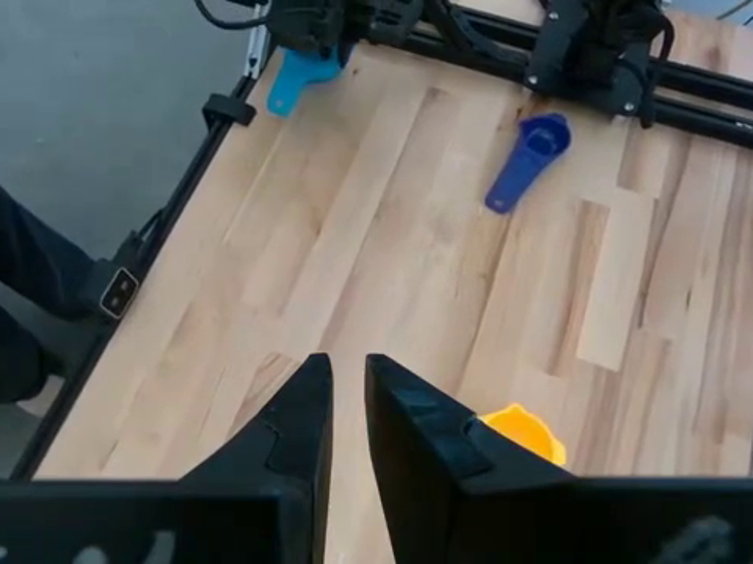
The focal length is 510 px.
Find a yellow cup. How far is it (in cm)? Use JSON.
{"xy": [513, 422], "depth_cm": 43.8}
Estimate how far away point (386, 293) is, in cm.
51.5
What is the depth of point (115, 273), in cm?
47.7
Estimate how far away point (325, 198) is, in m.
0.556
